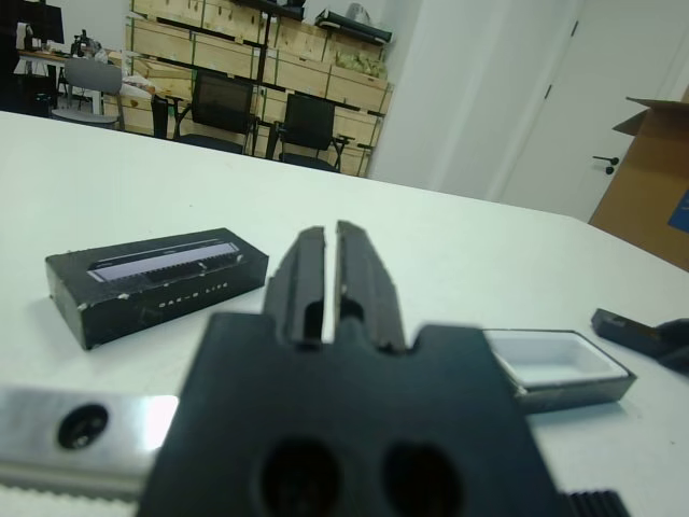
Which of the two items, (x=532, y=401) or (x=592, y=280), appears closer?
(x=532, y=401)

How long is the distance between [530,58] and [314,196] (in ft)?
9.571

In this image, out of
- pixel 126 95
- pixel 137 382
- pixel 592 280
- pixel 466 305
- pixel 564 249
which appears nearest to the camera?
pixel 137 382

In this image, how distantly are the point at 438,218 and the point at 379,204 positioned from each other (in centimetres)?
10.1

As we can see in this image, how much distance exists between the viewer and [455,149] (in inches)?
108.30

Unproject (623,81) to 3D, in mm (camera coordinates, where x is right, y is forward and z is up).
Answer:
(1810, 1875, 1100)

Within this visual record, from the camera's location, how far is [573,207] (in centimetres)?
211.2

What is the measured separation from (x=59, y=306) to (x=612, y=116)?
9.038ft

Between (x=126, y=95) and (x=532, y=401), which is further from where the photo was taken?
(x=126, y=95)

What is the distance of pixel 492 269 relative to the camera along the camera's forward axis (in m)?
0.387

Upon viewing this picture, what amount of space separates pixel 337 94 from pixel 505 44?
1330 mm

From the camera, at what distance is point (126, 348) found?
0.522 ft

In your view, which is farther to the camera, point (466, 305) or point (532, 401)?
point (466, 305)

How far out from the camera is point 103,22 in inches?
96.82

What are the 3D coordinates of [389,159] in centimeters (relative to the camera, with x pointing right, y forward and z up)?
(53.3, 279.5, 88.7)

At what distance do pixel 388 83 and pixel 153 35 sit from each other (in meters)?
1.879

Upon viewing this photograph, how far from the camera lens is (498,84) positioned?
2.521 m

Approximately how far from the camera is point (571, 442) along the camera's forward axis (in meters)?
0.173

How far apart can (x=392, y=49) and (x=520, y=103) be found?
114.8 centimetres

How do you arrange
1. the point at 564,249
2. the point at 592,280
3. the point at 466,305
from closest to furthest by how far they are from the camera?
the point at 466,305 → the point at 592,280 → the point at 564,249

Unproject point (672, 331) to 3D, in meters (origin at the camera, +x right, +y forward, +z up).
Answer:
(0.305, 0.270, -0.063)

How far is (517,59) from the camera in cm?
243.9

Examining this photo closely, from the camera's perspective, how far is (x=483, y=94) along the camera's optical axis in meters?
2.553
